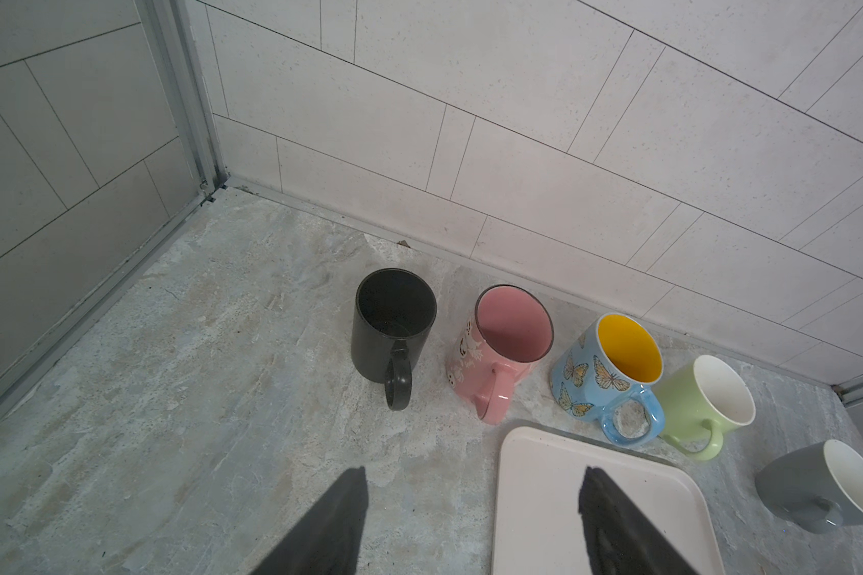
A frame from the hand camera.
(1) What displacement of the black mug located at <396, 299>, in camera-frame left/right, up/down and forward/back, would make it coincide with the blue butterfly mug located at <607, 372>? Use cm.
Solution: 23.2 right / 7.2 down / 2.3 back
(2) From the gripper, is the tray located at <539, 540> toward the right or left edge of the image?
Solution: right
(3) Is the pink mug located at <508, 333> currently positioned left of the claw?
Solution: No.
(4) Answer up or down. In the frame, which way is the pink mug located at <508, 333> from the tray located at <539, 540>?
Solution: up
(5) Would the gripper's fingertips pass the tray located at <539, 540> on a forward move of 8 centimeters?
Solution: No.
